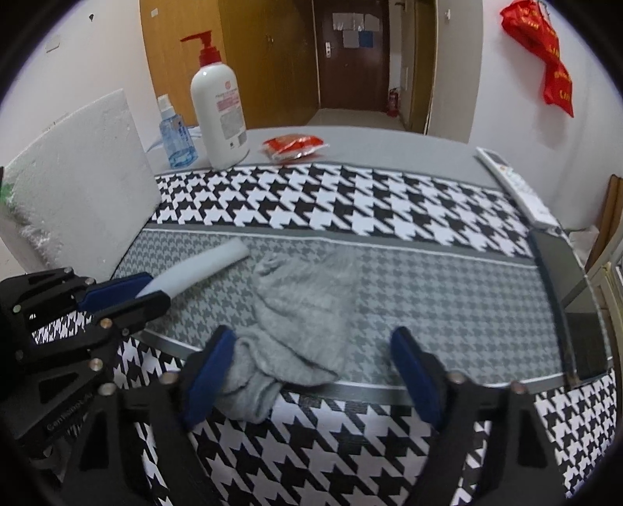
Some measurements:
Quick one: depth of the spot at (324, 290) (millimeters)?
Approximately 115 mm
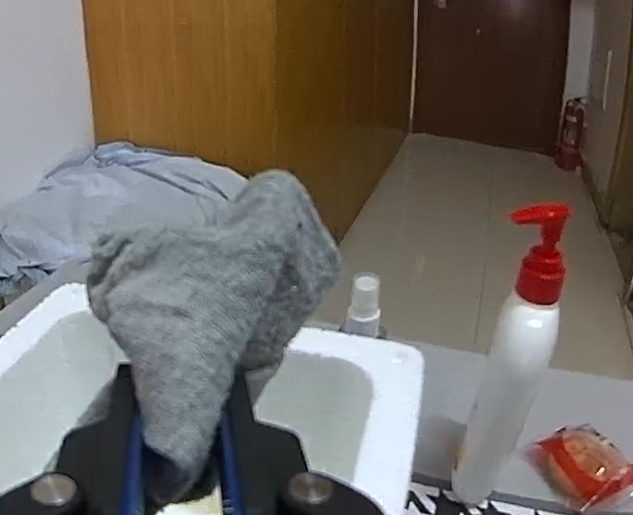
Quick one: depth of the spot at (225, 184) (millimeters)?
Approximately 1396 mm
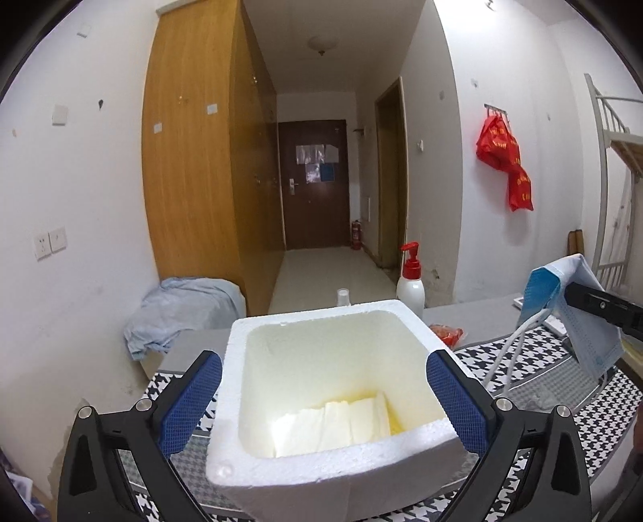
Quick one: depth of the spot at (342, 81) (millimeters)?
Approximately 2628 mm
